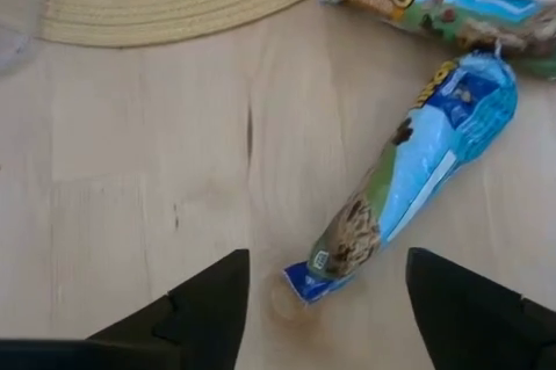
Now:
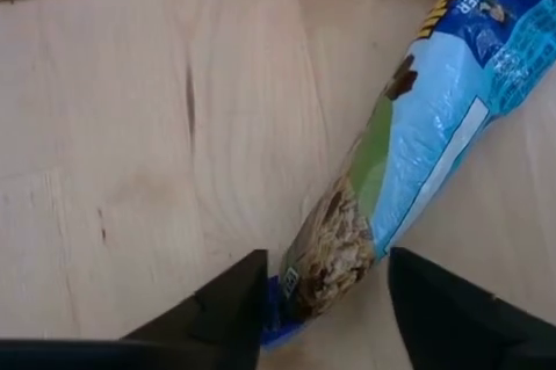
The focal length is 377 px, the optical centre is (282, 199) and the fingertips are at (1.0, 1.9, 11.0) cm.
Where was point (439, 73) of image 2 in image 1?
[426, 131]
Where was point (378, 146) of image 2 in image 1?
[385, 174]
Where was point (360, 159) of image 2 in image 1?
[373, 181]
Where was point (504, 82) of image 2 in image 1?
[468, 141]
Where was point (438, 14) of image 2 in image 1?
[427, 93]
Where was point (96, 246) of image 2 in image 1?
[170, 233]
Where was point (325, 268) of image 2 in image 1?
[348, 247]
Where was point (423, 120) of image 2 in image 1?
[415, 160]
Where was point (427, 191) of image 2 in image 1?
[415, 205]
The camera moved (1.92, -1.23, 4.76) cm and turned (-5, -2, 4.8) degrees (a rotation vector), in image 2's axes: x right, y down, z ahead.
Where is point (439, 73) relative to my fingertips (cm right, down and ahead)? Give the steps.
In image 1: (426, 131)
Lens distortion: small
With the camera's turn undone = (426, 131) rotated by (5, 2, -4.8) degrees = (437, 82)
Parallax in y = 82 - 73 = 9 px, too small to triangulate
Estimated depth: about 9.7 cm
Right of the camera = (x - centre x) * depth / focal length = (439 - 282) * 9.7 / 377 = 4.0 cm
Down from the camera = (y - centre y) * depth / focal length = (73 - 199) * 9.7 / 377 = -3.2 cm
From the fingertips = (right, down, depth) - fingertips = (4.0, -3.2, 9.7) - (1.0, 1.9, 11.0) = (3.0, -5.1, -1.3) cm
Between the fingers? no
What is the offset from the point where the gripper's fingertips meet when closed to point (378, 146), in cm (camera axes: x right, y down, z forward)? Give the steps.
In image 1: (385, 174)
Lens distortion: small
With the camera's turn undone = (385, 174) rotated by (5, 2, -4.8) degrees = (397, 131)
Parallax in x = 397 - 378 = 19 px
Pixels from centre = 397 - 282 = 115 px
Depth = (focal length * move right - pixels from centre * move ahead) / parallax = (377 * 1.92 - 115 * 4.76) / 19 = (723.84 - 547.4) / 19 = 176.44 / 19 = 9.3 cm
Right of the camera = (x - centre x) * depth / focal length = (378 - 282) * 9.3 / 377 = 2.4 cm
Down from the camera = (y - centre y) * depth / focal length = (146 - 199) * 9.3 / 377 = -1.3 cm
From the fingertips = (right, down, depth) - fingertips = (2.4, -1.3, 9.3) - (1.0, 1.9, 11.0) = (1.4, -3.2, -1.7) cm
Between the fingers? no
